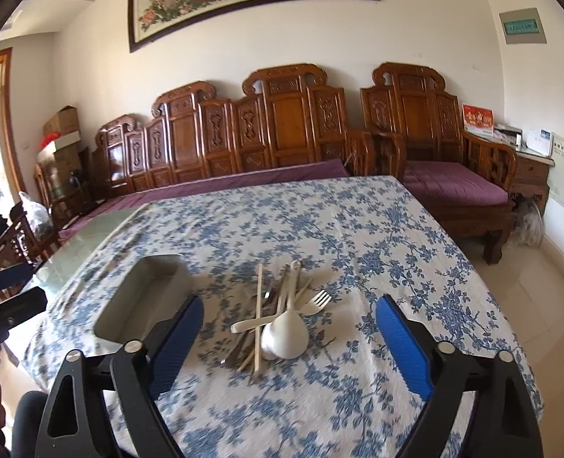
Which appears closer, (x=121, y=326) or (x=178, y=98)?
(x=121, y=326)

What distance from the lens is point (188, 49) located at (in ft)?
3.939

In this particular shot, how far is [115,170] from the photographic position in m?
1.584

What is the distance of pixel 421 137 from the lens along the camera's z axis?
3.993 feet

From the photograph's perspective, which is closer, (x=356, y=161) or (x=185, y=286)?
(x=185, y=286)

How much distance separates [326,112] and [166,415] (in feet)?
4.874

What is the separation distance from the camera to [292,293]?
0.355 meters

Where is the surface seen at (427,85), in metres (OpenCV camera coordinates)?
(0.925, -0.936, 1.101)

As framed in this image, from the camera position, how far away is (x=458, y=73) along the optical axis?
102.5 centimetres

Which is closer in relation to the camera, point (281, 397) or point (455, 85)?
point (281, 397)

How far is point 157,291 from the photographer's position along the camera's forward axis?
0.402 meters

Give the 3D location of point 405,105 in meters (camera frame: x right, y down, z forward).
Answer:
(0.758, -0.776, 1.181)

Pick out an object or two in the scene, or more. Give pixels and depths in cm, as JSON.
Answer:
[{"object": "white spoon", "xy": [285, 334], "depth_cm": 26.9}, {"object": "white fork", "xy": [315, 302], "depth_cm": 33.8}]

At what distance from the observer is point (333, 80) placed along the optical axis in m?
1.236

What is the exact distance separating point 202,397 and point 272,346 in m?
0.113

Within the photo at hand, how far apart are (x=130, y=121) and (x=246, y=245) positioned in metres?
1.689

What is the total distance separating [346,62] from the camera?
1168mm

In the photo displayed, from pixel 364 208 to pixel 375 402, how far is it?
0.470m
